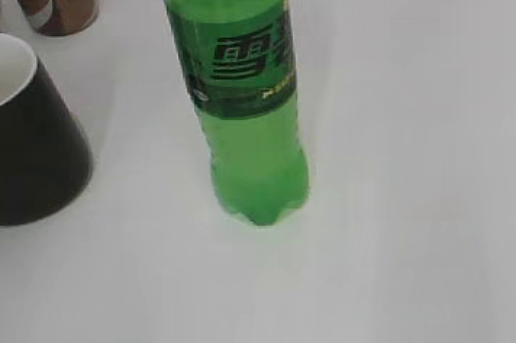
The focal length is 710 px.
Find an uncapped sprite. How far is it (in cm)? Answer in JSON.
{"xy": [239, 81], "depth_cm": 35.0}
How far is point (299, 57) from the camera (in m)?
0.53
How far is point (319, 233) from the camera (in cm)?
43.0
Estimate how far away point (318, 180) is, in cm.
45.7
